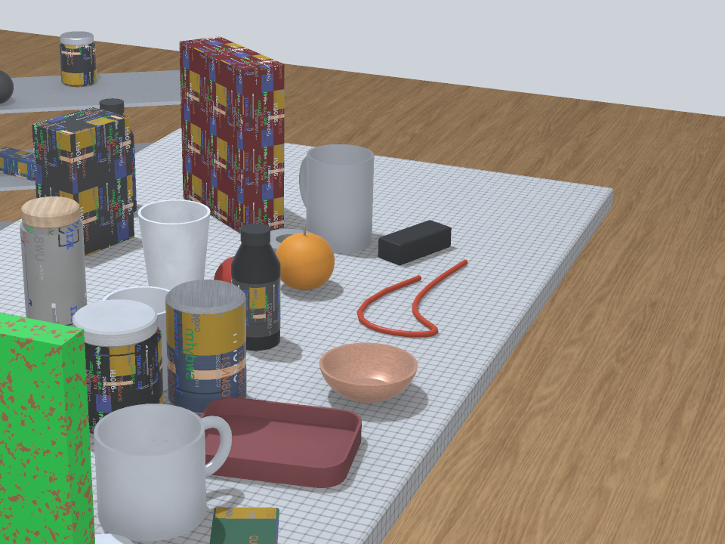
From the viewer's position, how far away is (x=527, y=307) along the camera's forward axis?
165.0cm

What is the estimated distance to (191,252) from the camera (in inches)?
62.08

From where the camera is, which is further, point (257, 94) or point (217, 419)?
point (257, 94)

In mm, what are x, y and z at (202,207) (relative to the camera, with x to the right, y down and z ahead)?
(-171, -69, 1609)

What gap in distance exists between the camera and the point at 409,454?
1.339 m

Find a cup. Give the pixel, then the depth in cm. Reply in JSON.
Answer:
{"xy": [174, 241], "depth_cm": 156.3}

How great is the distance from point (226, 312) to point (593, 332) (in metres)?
2.626

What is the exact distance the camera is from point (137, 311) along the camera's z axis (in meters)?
1.355

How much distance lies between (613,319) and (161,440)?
2827mm

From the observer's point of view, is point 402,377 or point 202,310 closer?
point 202,310

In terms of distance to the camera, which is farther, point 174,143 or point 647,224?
point 647,224

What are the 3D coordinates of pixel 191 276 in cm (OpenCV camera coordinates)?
(-18.1, 0.4, 159.0)

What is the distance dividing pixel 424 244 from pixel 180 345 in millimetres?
476

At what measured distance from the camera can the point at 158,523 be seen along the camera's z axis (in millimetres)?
1193

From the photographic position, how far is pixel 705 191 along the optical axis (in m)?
4.944

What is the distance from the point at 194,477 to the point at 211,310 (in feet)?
0.664

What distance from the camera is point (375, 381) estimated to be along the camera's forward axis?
1.462 m

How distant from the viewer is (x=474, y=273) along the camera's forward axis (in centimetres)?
173.5
